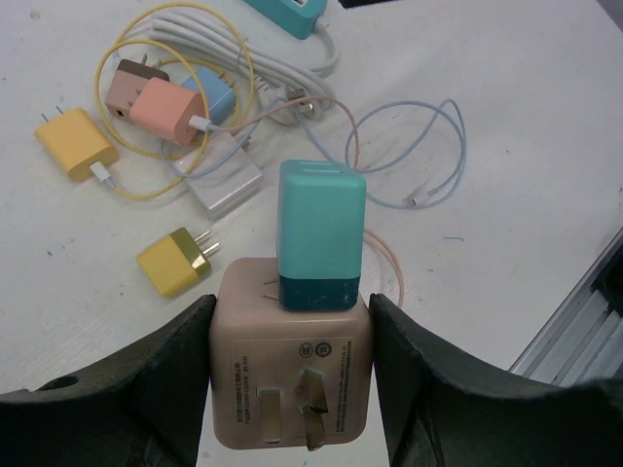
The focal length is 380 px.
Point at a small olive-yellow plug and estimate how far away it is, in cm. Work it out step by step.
Location: (177, 261)
Opposite edges: (166, 237), (197, 280)
Apparent size = √((197 - 166)² + (280 - 237)²) = 53 px
Physical size ≈ 4.2 cm
Depth = focal length × physical size / apparent size = 380 × 4.2 / 53 = 30.1 cm
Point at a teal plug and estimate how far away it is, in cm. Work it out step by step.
Location: (321, 233)
Opposite edges: (277, 235), (363, 238)
Apparent size = √((363 - 277)² + (238 - 235)²) = 86 px
Physical size ≈ 2.6 cm
Depth = focal length × physical size / apparent size = 380 × 2.6 / 86 = 11.5 cm
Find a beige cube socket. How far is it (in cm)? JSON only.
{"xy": [292, 384], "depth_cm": 12.2}
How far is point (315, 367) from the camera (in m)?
0.121
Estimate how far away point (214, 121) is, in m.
0.339
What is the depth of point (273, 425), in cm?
12.2
